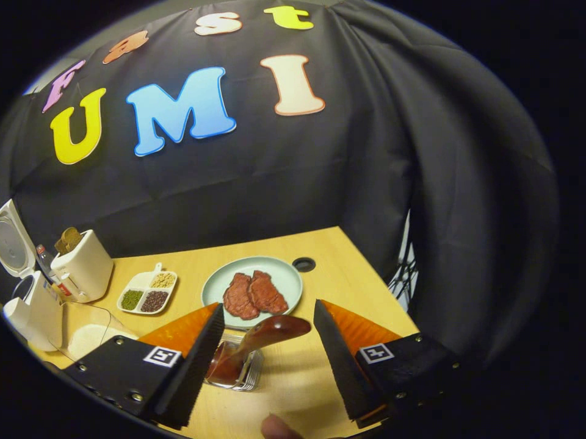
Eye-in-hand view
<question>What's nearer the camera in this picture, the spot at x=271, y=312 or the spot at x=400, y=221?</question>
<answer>spot at x=271, y=312</answer>
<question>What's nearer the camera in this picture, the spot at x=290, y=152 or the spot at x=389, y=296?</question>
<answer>spot at x=389, y=296</answer>
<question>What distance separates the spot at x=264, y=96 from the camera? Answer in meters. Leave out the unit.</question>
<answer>0.544</answer>
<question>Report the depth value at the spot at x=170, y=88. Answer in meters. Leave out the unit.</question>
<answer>0.430</answer>
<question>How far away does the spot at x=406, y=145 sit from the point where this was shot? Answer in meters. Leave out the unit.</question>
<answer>0.545</answer>
